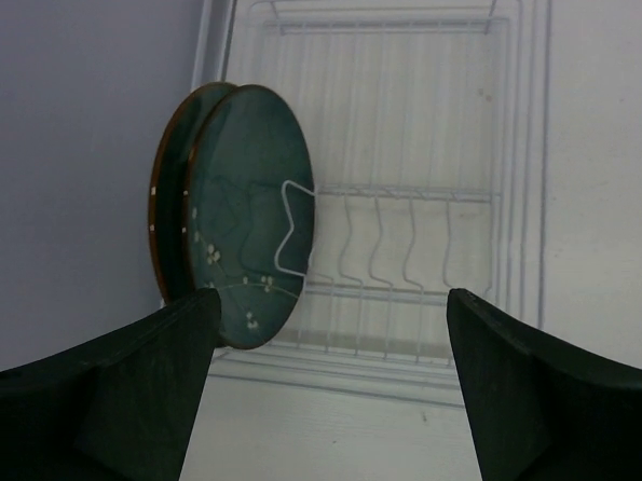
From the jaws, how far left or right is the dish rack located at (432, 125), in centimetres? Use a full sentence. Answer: Compared with the fingertips, the dish rack located at (432, 125) sits off to the side by 10cm right.
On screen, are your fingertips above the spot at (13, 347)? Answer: Yes.
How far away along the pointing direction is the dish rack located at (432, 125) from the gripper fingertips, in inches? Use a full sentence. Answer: The fingertips would draw level with the dish rack located at (432, 125) after a forward move of 12in.
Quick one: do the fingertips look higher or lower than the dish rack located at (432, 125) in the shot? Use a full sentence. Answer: In the shot, the fingertips appear lower than the dish rack located at (432, 125).
